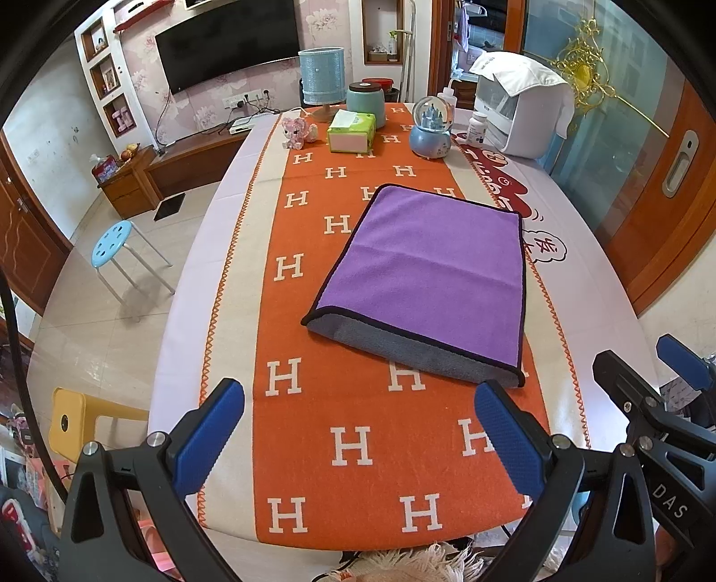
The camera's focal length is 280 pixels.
Distance from camera to the spot at pixel [382, 242]: does it exceed 220 millimeters?

yes

Distance from camera to the spot at pixel [324, 440]: does it exceed 170 millimeters?

yes

Distance from camera to the spot at pixel [495, 193]: does it exceed 710 millimeters?

no

